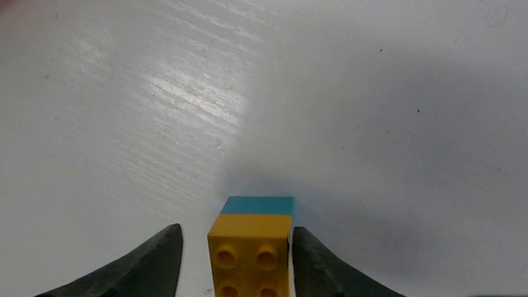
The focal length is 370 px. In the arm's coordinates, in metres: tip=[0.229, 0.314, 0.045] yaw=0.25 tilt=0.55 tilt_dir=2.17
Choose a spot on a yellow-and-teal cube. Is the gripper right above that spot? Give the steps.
Yellow-and-teal cube: pixel (251, 265)
Spot straight below the gripper: (235, 235)
Offset right in the picture ≈ 0.008 m
Offset up in the picture ≈ -0.008 m
Picture right, in the arm's axes = (cos(yaw), sin(yaw)) = (cos(0.25), sin(0.25)) = (0.969, 0.247)
Picture up, in the arm's axes = (-sin(yaw), cos(yaw)) = (-0.247, 0.969)
Move = offset right × picture right + offset up × picture up = 0.008 × (0.969, 0.247) + (-0.008) × (-0.247, 0.969) = (0.010, -0.006) m
New position = tip + move = (0.229, 0.314) + (0.010, -0.006) = (0.239, 0.308) m
Distance to move = √(0.010² + (-0.006)²) = 0.012 m
Lined up (within 0.02 m)? 0.012 < 0.02, so yes
